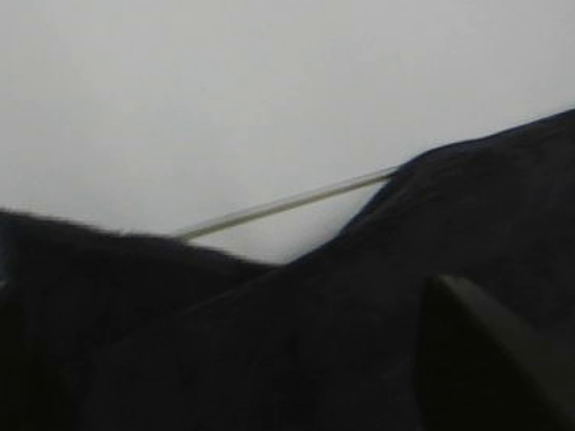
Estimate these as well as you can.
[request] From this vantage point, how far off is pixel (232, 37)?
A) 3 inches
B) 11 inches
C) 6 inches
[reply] B
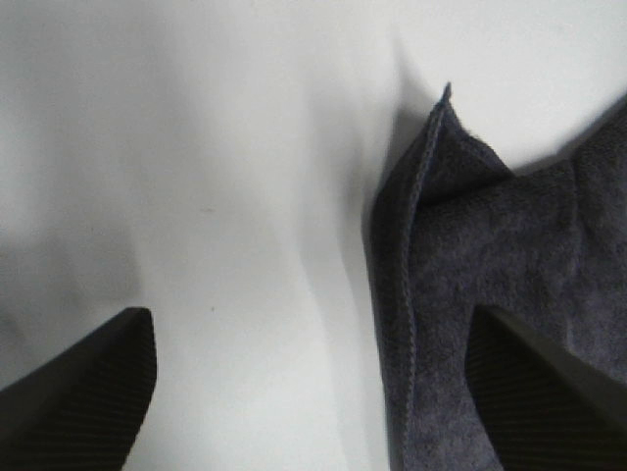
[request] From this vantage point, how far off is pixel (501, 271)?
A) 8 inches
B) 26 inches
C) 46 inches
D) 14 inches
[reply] A
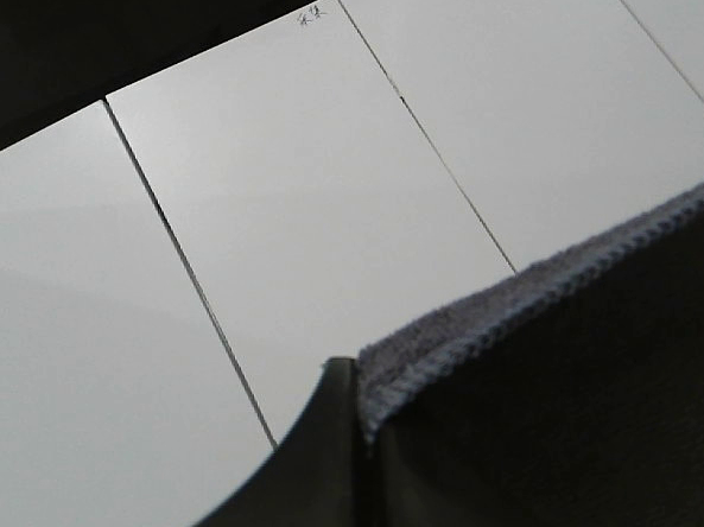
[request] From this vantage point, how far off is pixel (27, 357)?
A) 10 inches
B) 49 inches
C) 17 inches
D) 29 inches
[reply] D
